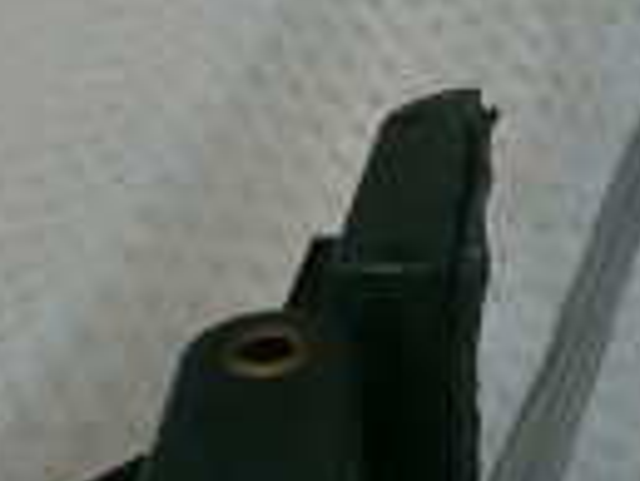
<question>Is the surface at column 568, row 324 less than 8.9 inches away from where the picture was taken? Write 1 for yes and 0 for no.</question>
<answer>1</answer>
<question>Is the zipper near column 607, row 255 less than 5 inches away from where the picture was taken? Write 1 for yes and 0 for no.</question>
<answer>0</answer>
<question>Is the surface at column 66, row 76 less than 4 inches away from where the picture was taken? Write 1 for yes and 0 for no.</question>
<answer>0</answer>
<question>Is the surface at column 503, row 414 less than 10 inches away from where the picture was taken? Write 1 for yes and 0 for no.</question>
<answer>1</answer>
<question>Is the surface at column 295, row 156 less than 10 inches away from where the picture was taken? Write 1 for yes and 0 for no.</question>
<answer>1</answer>
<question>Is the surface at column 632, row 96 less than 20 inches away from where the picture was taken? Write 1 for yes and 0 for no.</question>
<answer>1</answer>
